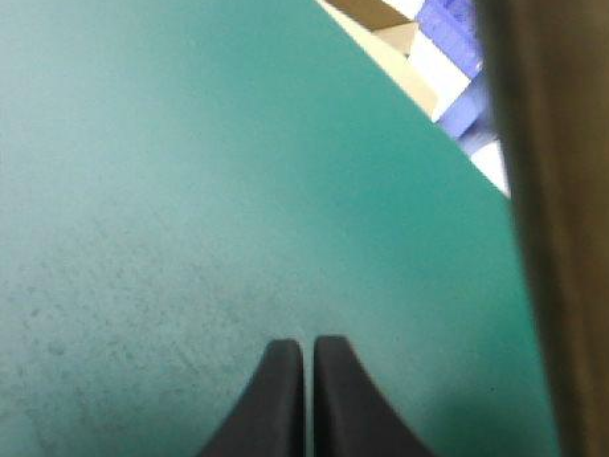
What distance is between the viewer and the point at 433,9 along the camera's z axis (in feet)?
3.59

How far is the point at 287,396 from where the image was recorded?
9.4cm

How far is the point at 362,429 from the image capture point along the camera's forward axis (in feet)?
0.28

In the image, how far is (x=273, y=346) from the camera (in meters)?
0.11

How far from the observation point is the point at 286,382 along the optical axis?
0.320 ft
